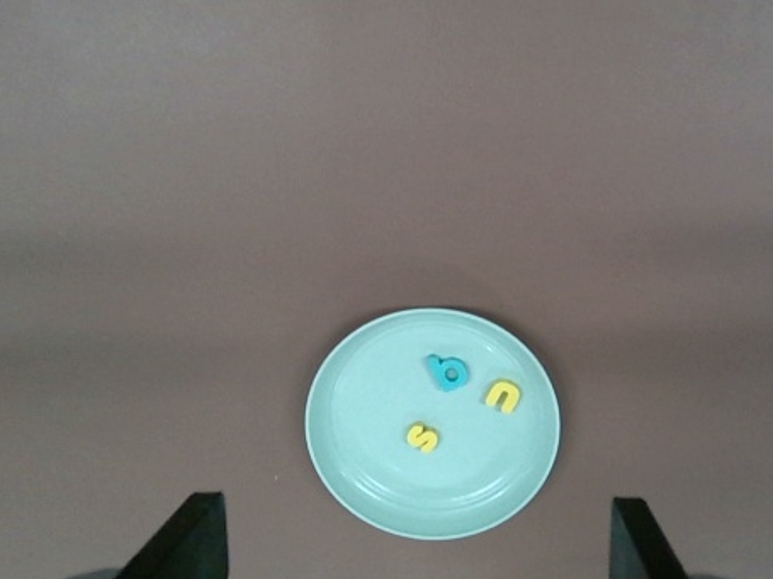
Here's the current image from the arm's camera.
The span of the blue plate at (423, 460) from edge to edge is 196mm.
